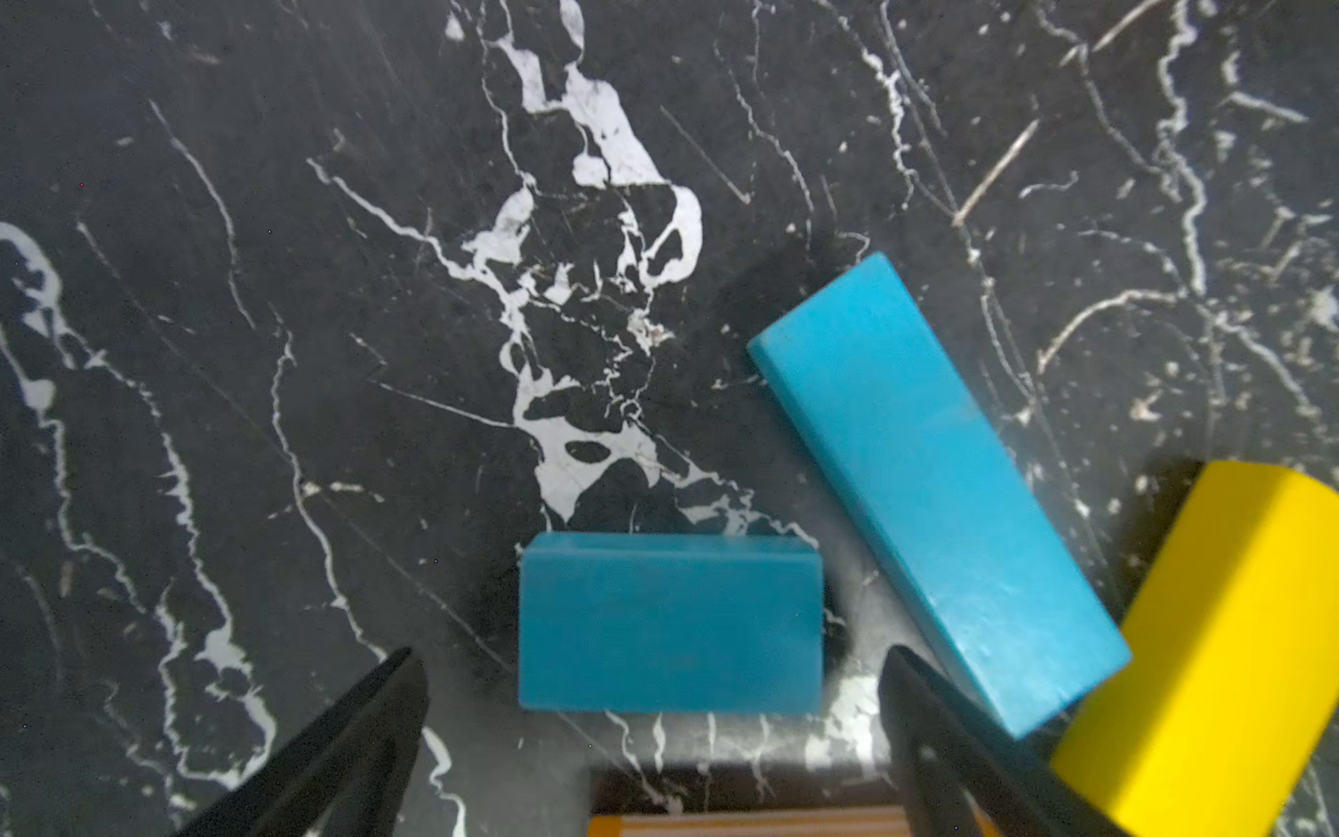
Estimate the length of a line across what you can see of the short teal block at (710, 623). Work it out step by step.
True size ~ 5.9 cm
Edges: (519, 622), (823, 625)
Apparent size = sqrt((823 - 519)**2 + (625 - 622)**2) = 304 px
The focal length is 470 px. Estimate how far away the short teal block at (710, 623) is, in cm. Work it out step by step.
Depth = focal length * true size / apparent size = 470 * 5.9 / 304 = 9.1 cm
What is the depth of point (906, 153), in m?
0.104
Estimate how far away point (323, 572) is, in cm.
10.4
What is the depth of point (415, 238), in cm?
10.4
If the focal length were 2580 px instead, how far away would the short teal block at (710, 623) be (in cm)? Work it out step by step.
Depth = focal length * true size / apparent size = 2580 * 5.9 / 304 = 50.1 cm
